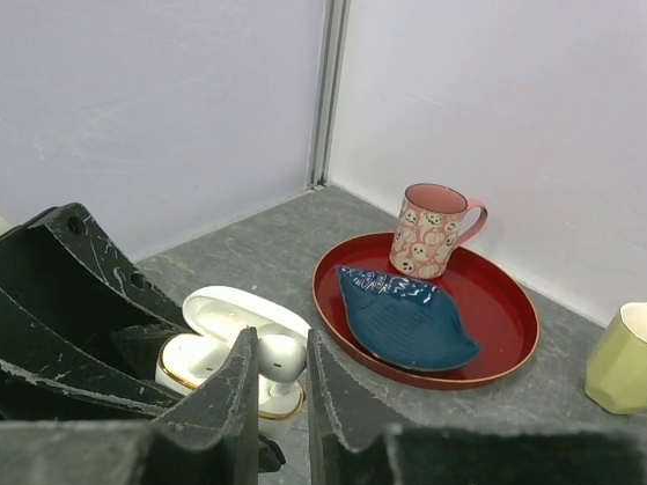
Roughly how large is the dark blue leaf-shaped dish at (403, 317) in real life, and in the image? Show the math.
Real size ≈ 15.6 cm
Edges: (345, 307), (472, 339)
Size in pixels = √((472 − 345)² + (339 − 307)²) = 131 px
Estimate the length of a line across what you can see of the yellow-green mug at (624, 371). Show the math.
Real size ≈ 12.1 cm
Edges: (624, 305), (624, 413)
Size in pixels = 413 − 305 = 108 px
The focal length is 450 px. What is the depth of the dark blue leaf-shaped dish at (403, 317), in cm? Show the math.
Depth = focal length × real size ÷ size in pixels = 450 × 15.6 ÷ 131 = 53.6 cm
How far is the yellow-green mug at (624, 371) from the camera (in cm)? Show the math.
Depth = focal length × real size ÷ size in pixels = 450 × 12.1 ÷ 108 = 50.4 cm
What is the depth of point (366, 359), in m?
0.524
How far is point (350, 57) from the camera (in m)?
0.803
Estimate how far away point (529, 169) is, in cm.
65.5
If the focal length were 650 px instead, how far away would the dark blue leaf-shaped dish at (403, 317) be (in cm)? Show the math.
Depth = focal length × real size ÷ size in pixels = 650 × 15.6 ÷ 131 = 77.4 cm
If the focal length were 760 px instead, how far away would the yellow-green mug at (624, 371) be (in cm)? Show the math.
Depth = focal length × real size ÷ size in pixels = 760 × 12.1 ÷ 108 = 85.1 cm
